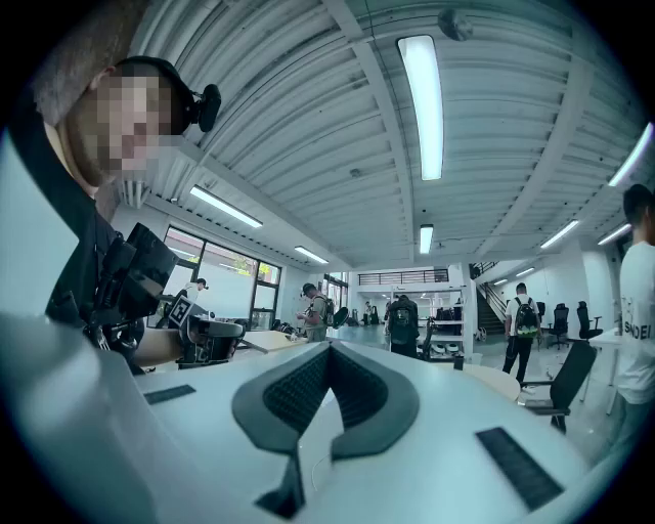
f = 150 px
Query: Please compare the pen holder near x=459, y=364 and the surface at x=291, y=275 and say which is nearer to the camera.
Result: The pen holder near x=459, y=364
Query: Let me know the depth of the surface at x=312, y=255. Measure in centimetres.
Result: 363.1 cm
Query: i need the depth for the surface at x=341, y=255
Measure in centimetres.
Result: 433.0 cm
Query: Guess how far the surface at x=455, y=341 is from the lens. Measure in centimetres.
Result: 311.1 cm
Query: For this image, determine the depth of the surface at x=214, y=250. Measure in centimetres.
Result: 331.7 cm
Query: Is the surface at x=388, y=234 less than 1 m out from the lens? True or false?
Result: False
